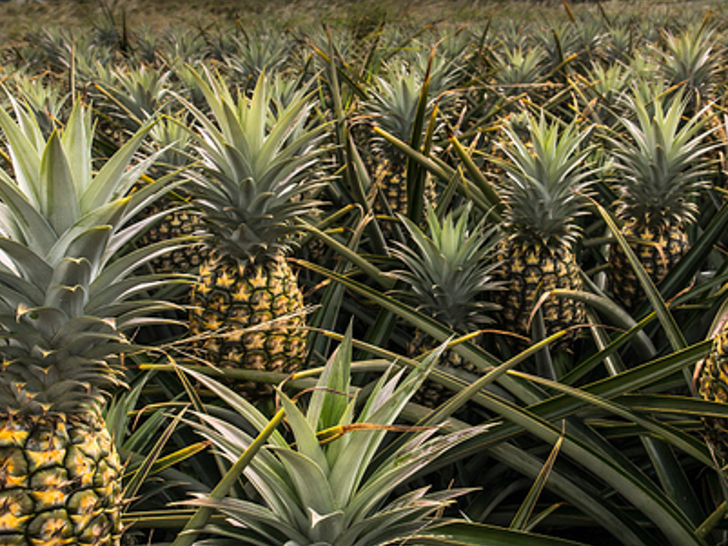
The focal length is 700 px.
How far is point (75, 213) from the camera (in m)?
0.446
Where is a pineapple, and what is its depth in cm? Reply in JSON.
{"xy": [26, 385], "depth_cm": 44.5}
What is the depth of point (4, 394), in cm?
43.7
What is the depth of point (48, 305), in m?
0.444
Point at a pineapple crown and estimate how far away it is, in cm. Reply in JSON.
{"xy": [49, 262], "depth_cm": 44.1}
